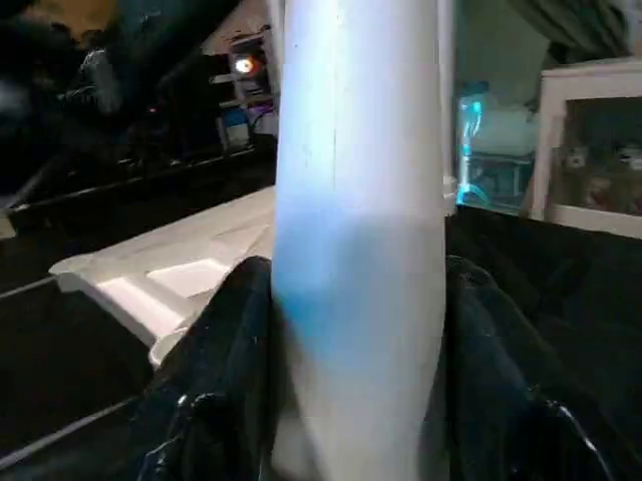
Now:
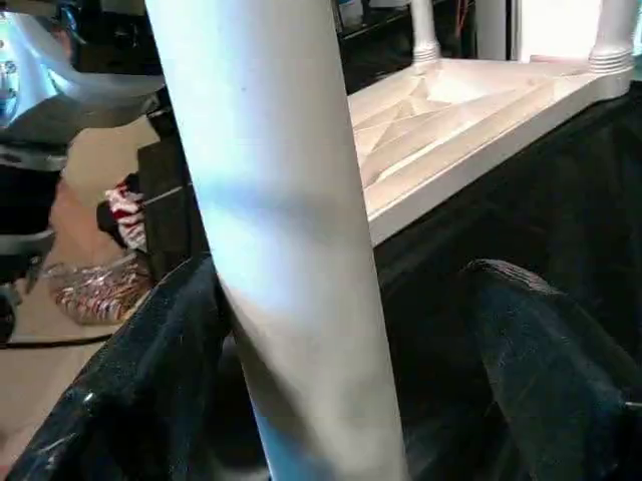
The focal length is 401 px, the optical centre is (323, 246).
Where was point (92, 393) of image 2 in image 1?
on the gripper
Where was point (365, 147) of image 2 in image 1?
[244, 247]
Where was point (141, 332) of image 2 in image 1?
on the gripper
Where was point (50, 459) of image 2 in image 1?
on the gripper
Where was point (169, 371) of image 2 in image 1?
on the gripper
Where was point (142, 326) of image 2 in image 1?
on the gripper
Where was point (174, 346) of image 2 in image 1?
on the gripper
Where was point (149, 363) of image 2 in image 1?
on the gripper
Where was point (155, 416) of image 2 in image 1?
on the gripper
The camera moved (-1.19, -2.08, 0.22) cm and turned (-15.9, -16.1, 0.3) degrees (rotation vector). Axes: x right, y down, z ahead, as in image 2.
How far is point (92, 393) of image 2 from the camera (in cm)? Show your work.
Match in image 1: it moves with the camera, so can't triangulate
Depth by eye ~ 5.6 cm
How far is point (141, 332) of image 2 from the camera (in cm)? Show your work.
Match in image 1: it moves with the camera, so can't triangulate
Depth by eye ~ 7.0 cm
